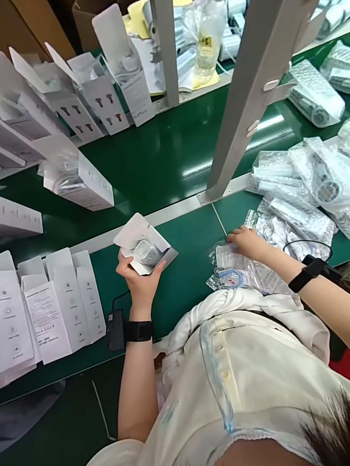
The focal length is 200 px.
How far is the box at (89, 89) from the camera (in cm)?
53.2
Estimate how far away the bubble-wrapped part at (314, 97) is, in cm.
57.9
